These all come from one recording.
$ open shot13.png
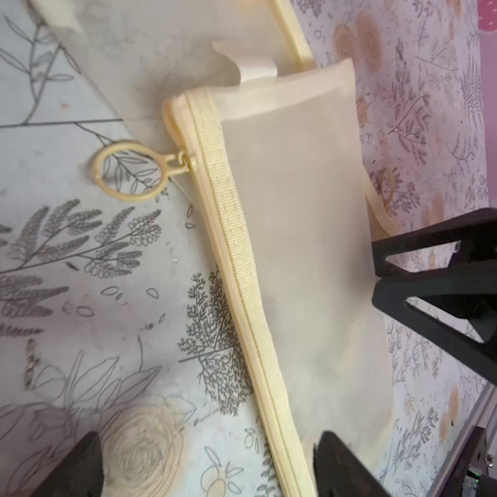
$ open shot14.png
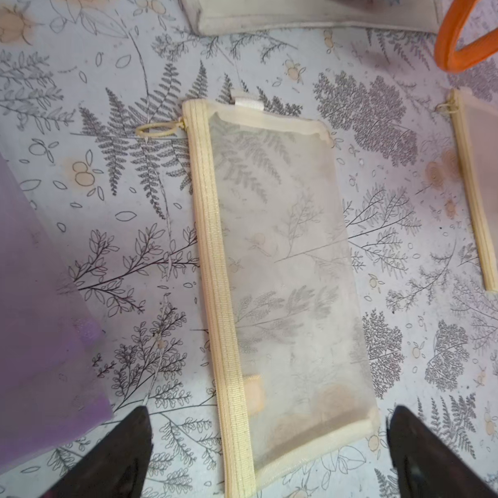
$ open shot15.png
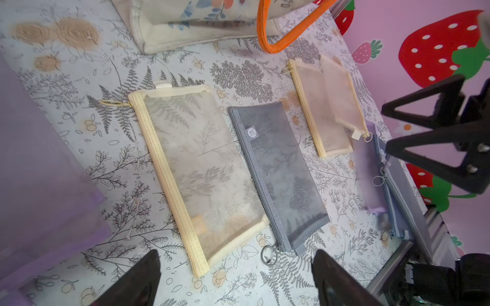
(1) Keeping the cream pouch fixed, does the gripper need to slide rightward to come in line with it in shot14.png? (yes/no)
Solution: yes
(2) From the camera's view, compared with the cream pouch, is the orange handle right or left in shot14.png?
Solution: right
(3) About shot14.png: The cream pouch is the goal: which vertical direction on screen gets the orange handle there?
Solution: down
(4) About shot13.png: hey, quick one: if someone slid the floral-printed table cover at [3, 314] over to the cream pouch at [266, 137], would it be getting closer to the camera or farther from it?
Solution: farther
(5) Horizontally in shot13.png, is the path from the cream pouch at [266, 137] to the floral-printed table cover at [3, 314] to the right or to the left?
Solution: left
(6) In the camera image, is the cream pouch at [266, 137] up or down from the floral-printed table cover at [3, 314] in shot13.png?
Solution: up
